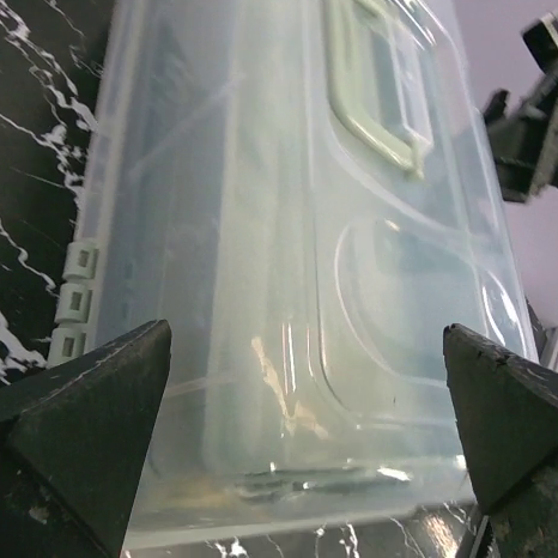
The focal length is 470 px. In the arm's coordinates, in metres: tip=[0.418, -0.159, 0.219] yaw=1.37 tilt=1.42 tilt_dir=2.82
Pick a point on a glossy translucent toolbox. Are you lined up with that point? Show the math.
Glossy translucent toolbox: pixel (291, 195)
Where the gripper would land if lowered straight down: (89, 427)
Gap right in the image ≈ -0.002 m
Gap up in the image ≈ 0.060 m
Image right, in the arm's axes = (cos(yaw), sin(yaw)) = (cos(1.37), sin(1.37)) = (0.199, 0.980)
Image up, in the arm's axes = (-sin(yaw), cos(yaw)) = (-0.980, 0.199)
Move = gap right × image right + gap up × image up = -0.002 × (0.199, 0.980) + 0.060 × (-0.980, 0.199) = (-0.059, 0.010) m
Goal = tip + move = (0.418, -0.159) + (-0.059, 0.010) = (0.359, -0.149) m
Distance to move = √((-0.059)² + 0.010²) = 0.060 m
Lined up (within 0.02 m)? 0.060 ≥ 0.02, so no
